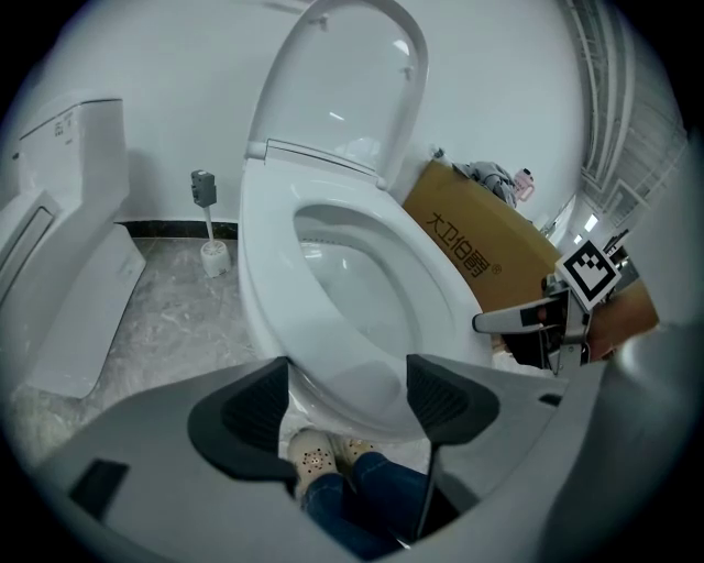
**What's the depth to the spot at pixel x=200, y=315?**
44.0 centimeters.

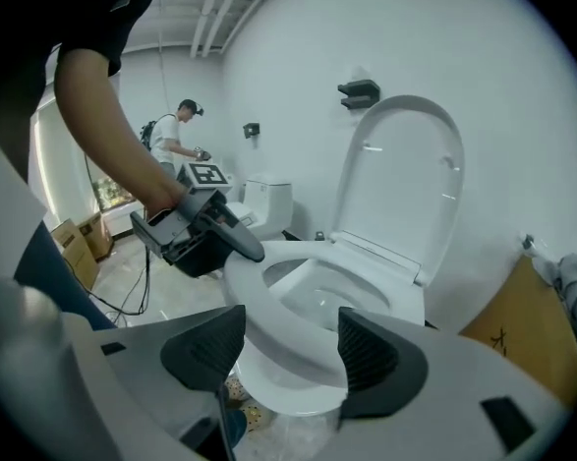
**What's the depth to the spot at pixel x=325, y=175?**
86.2 centimeters.

